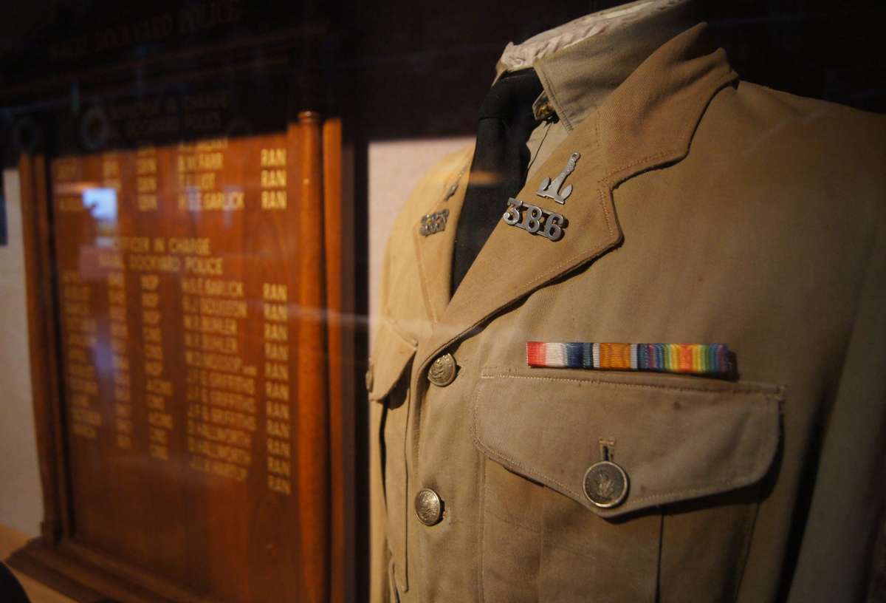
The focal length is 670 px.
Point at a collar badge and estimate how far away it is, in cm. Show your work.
Position in the image: (557, 182)
Opposite edges: (548, 198), (579, 154)
Apparent span = √((579 - 548)² + (198 - 154)²) = 54 px
True span ≈ 2.7 cm
Depth = focal length · true span / apparent span = 670 · 2.7 / 54 = 33.5 cm
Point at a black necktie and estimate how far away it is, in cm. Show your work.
Position in the image: (495, 163)
Opposite edges: (453, 291), (524, 69)
Apparent span = √((524 - 453)² + (291 - 69)²) = 233 px
True span ≈ 12.9 cm
Depth = focal length · true span / apparent span = 670 · 12.9 / 233 = 37.1 cm
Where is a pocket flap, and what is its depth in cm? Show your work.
Position in the image: (639, 427)
Opposite edges: (472, 422), (778, 440)
Apparent span = √((778 - 472)² + (440 - 422)²) = 307 px
True span ≈ 12.9 cm
Depth = focal length · true span / apparent span = 670 · 12.9 / 307 = 28.2 cm
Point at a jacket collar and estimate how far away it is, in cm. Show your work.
Position in the image: (601, 167)
Opposite edges: (412, 377), (712, 49)
Apparent span = √((712 - 412)² + (377 - 49)²) = 445 px
True span ≈ 21.1 cm
Depth = focal length · true span / apparent span = 670 · 21.1 / 445 = 31.8 cm
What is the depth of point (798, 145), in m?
0.280
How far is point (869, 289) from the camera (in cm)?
25.7
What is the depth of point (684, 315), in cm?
28.0
